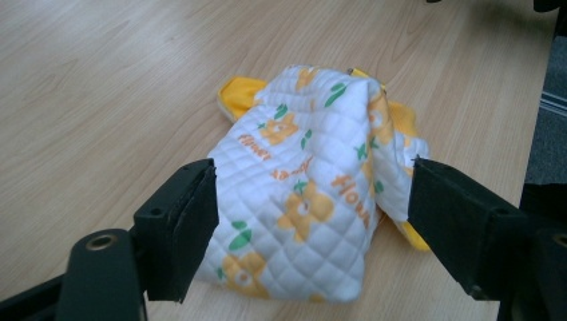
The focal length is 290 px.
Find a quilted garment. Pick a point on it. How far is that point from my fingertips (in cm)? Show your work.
Where the fingertips would meet: at (310, 177), depth ~ 11.2 cm
Quilted garment: at (313, 155), depth ~ 14.8 cm
Forward = object depth - fingertip depth = 14.8 - 11.2 = 3.6 cm
Right of the fingertips ~ 0.5 cm
Down from the fingertips ~ -0.9 cm
Distance = sqrt(forward**2 + right**2 + down**2) = sqrt(3.6**2 + 0.5**2 + (-0.9)**2) = 3.7 cm
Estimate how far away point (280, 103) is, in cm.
20.7
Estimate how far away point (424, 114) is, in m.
0.251
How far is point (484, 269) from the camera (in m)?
0.067
